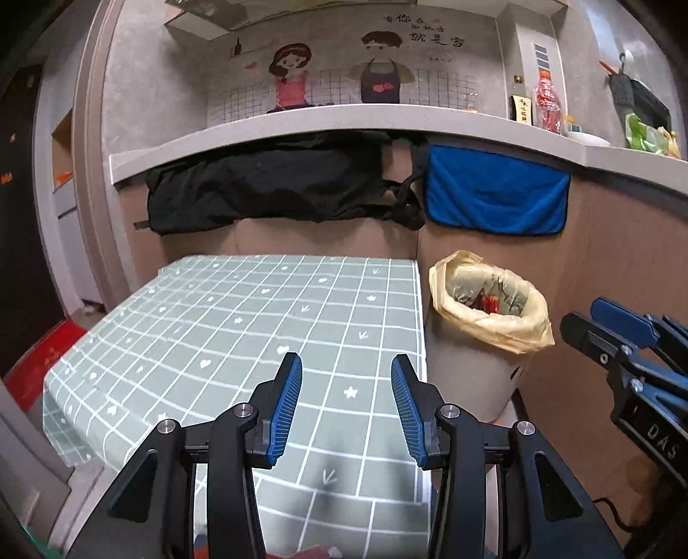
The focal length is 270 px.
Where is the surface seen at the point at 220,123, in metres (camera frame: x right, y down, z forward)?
(-0.606, -0.814, 1.000)

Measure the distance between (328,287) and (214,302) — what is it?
21.0 cm

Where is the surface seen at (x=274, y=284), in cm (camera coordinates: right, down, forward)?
(-13.3, -1.2, 49.3)

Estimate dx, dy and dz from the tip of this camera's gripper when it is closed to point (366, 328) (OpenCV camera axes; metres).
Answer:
(0.030, 0.018, 0.238)

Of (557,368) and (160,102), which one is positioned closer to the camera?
(557,368)

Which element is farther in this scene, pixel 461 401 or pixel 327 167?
pixel 327 167

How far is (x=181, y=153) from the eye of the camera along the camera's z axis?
20.28 inches

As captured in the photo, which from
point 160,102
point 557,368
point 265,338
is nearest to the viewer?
point 265,338

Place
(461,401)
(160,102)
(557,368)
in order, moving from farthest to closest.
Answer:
(160,102)
(557,368)
(461,401)

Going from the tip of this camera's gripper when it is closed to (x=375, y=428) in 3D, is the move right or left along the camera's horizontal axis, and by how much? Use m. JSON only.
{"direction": "right", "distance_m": 0.029}

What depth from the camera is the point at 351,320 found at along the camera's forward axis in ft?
1.266

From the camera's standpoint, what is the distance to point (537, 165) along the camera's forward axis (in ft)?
1.348

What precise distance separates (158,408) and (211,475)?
0.272 meters

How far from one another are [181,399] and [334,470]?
19.1 cm

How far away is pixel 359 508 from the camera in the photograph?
0.511 ft

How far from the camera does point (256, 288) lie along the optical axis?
0.479m

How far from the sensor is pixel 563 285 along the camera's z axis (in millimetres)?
516

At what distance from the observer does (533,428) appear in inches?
2.39

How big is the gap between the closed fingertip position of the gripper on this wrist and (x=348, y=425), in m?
0.139

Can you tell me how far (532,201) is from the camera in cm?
44.7

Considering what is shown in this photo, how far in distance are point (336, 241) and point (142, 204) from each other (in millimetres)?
651

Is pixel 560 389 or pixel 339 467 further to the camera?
pixel 560 389

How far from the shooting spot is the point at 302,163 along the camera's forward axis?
49.3 cm

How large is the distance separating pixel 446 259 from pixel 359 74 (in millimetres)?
914

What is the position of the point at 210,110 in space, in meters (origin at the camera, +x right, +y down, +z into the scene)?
(-0.669, -0.895, 0.968)

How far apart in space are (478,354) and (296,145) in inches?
20.70

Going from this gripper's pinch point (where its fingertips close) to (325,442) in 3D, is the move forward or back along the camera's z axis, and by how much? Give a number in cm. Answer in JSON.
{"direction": "forward", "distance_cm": 8.5}
